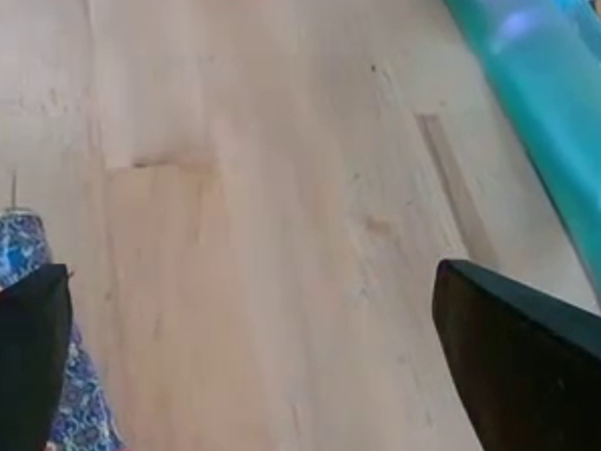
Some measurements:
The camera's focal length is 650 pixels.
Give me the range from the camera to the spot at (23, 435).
8.1 cm

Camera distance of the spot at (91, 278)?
22.2 cm

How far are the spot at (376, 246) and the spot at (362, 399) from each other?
5.7 cm

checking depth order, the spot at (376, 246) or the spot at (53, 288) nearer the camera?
the spot at (53, 288)

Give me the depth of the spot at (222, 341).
22.3 cm

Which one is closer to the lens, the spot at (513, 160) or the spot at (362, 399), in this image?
the spot at (362, 399)

